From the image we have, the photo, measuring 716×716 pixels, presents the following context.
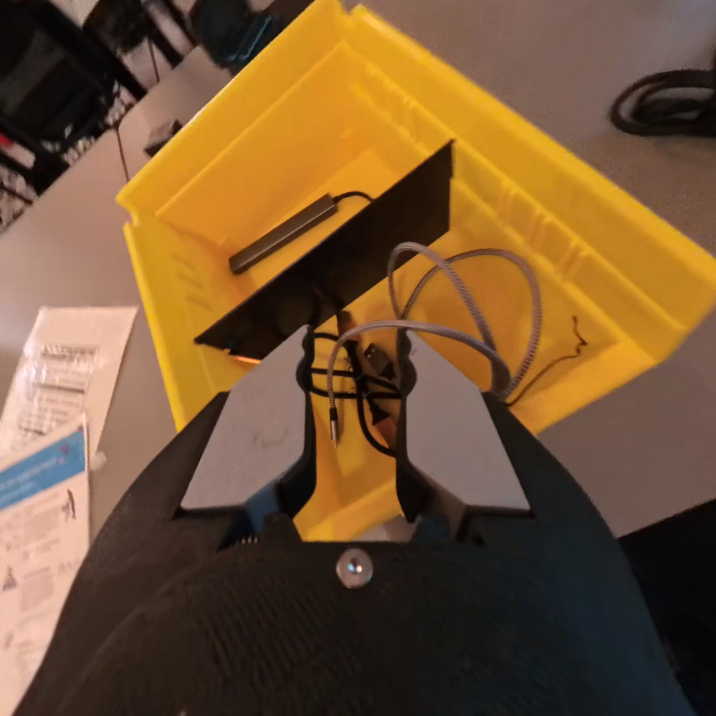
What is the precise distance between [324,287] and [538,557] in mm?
191

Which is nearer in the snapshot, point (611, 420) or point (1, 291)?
point (611, 420)

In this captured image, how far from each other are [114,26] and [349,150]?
3.299m

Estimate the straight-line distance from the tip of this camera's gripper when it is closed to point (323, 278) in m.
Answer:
0.072

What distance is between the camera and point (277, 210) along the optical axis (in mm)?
296

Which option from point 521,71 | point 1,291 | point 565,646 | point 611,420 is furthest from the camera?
point 1,291

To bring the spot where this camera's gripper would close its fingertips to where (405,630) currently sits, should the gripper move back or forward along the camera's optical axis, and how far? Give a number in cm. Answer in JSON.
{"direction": "back", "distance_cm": 10.9}

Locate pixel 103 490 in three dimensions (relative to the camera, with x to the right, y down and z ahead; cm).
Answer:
(-25.9, 13.6, 30.7)

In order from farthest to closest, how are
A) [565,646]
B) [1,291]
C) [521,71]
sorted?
[1,291] > [521,71] > [565,646]

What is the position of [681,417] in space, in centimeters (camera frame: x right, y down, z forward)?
(17.7, 3.3, 16.4)

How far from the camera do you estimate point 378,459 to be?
0.214 meters

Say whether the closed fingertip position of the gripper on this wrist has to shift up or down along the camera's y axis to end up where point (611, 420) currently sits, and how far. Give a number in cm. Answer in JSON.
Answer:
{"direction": "down", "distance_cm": 5.1}

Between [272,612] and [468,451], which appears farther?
[468,451]

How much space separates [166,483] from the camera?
2.63 inches

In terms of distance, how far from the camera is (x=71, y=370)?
1.229ft

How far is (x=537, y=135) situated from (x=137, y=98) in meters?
2.755

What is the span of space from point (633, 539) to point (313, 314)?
31.4cm

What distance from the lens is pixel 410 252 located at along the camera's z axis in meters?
0.232

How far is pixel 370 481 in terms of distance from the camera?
0.695ft

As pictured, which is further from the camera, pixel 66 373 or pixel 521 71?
pixel 66 373

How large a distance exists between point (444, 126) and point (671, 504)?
238 mm

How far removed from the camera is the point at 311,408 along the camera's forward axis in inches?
3.50

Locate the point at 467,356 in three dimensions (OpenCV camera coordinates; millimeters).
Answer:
(77, -1, 211)

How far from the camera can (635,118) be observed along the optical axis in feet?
0.662

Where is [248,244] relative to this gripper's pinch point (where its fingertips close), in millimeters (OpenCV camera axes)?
(-112, -102, 156)

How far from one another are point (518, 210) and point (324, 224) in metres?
0.181

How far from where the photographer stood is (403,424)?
0.272ft
